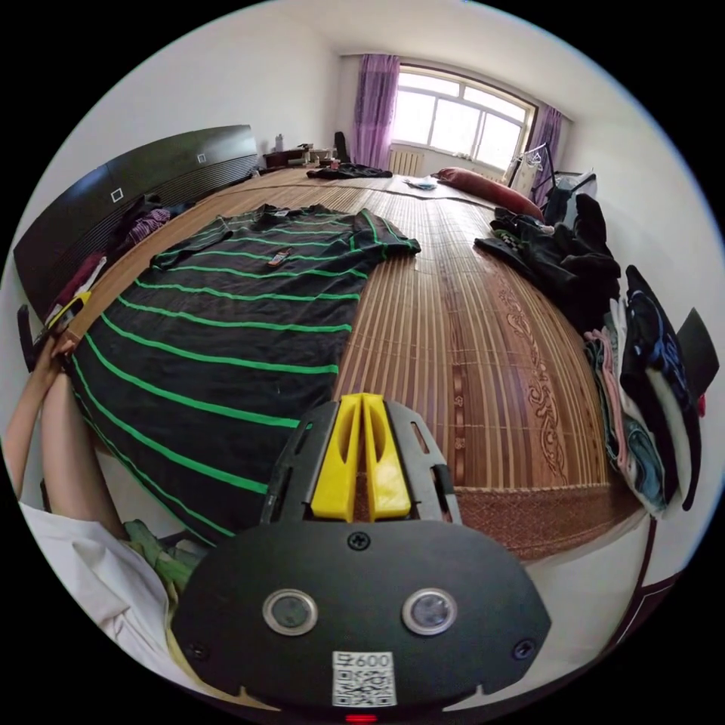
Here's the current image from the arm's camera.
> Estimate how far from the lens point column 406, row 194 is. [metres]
0.931m.
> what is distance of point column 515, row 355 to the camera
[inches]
10.9in.
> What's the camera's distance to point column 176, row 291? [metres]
0.378m.
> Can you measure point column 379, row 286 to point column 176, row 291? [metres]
0.483m.
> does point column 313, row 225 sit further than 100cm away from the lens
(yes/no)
No.
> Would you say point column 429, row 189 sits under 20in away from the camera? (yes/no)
No.
